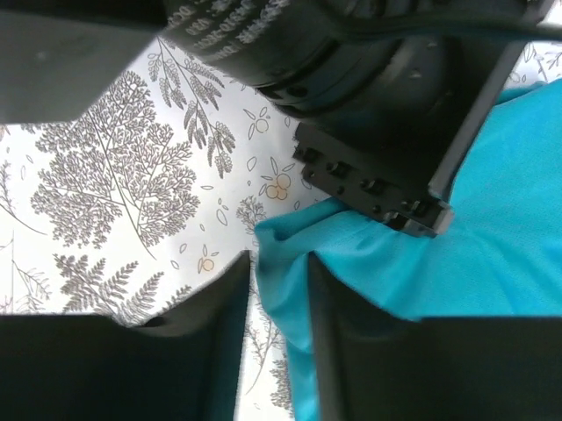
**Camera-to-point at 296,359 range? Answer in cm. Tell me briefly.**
20.5 cm.

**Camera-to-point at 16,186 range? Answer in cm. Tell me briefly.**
21.6 cm.

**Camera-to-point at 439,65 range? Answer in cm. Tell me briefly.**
10.4 cm.

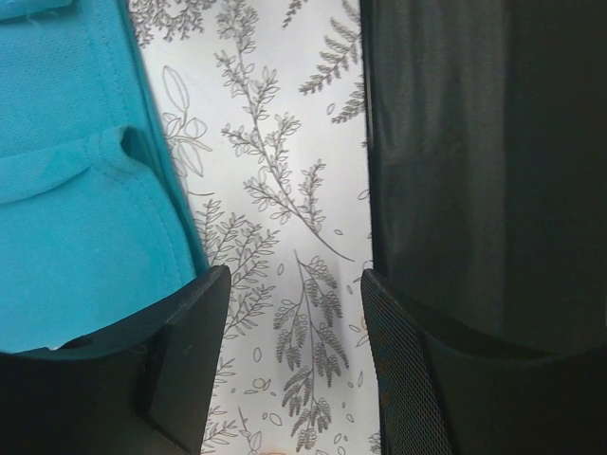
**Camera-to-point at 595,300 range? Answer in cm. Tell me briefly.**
19.7 cm.

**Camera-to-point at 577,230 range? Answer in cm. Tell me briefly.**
18.9 cm.

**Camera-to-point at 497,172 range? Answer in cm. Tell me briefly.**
18.1 cm.

